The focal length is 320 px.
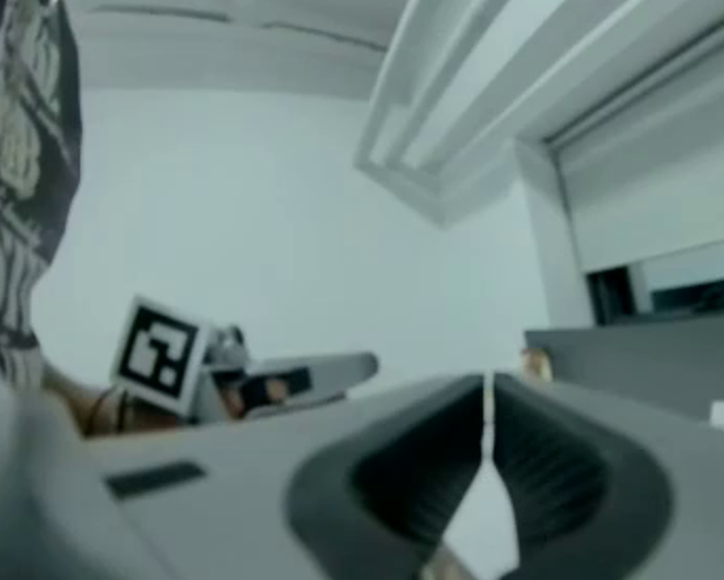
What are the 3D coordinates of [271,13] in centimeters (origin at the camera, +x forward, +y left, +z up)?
(194.4, 85.0, 194.6)

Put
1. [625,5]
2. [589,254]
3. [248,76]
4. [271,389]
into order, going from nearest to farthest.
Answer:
[271,389] → [625,5] → [589,254] → [248,76]

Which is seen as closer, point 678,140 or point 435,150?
point 678,140

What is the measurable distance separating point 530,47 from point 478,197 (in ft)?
2.501

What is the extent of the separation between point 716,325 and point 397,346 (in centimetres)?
145.4

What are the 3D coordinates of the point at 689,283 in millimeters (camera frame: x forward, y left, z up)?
(725, -1099, -37)

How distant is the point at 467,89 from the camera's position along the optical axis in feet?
3.887

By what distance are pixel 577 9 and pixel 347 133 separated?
144.4 cm

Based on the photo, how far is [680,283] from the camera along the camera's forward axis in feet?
2.487

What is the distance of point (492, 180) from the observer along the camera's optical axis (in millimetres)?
1290

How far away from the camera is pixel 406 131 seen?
4.808 ft

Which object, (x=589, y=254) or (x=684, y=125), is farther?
(x=589, y=254)

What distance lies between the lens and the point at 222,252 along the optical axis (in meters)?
1.649

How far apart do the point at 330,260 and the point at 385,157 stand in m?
0.675

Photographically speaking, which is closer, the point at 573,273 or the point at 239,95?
the point at 573,273

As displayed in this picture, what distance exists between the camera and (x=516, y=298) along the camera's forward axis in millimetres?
1228

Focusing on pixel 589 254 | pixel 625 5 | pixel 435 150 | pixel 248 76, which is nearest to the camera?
pixel 625 5

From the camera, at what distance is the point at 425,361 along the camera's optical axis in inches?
68.82

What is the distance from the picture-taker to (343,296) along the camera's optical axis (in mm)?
1725

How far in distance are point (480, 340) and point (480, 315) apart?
13.7cm

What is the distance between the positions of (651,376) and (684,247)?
0.427 metres

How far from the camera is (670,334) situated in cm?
50.2

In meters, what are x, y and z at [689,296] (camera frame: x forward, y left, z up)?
(0.731, -1.103, -0.084)
